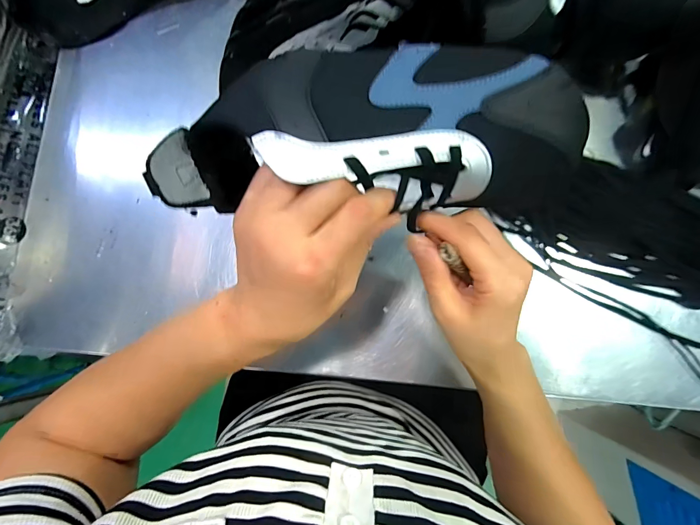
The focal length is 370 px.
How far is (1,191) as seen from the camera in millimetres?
455

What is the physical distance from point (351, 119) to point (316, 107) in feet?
0.066

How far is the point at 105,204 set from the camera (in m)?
0.453

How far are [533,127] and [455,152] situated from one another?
0.143 ft

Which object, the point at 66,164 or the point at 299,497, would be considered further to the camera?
the point at 66,164

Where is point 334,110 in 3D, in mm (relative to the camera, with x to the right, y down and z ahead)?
(-9, -84, 204)

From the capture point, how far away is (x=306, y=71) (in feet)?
0.704

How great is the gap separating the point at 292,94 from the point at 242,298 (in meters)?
0.127

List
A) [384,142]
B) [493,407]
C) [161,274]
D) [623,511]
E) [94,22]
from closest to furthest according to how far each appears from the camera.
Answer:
[384,142] < [493,407] < [161,274] < [94,22] < [623,511]

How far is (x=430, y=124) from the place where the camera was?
0.198 m

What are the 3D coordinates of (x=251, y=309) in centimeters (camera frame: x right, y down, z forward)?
(-6.3, 3.0, 23.5)

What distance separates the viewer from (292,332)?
234 mm

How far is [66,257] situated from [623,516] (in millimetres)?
1156

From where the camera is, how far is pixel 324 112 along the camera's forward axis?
0.663 feet

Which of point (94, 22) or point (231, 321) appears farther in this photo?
point (94, 22)

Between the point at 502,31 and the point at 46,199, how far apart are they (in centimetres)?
55.7

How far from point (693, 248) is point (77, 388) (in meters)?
0.581

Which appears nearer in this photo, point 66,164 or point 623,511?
point 66,164

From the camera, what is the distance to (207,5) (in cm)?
49.4

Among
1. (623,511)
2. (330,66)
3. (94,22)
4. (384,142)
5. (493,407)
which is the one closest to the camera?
(384,142)

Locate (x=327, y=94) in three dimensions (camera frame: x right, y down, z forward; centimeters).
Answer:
(-1.3, -9.5, 20.8)

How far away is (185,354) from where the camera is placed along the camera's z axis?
0.255 metres

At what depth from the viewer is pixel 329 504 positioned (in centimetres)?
21.6
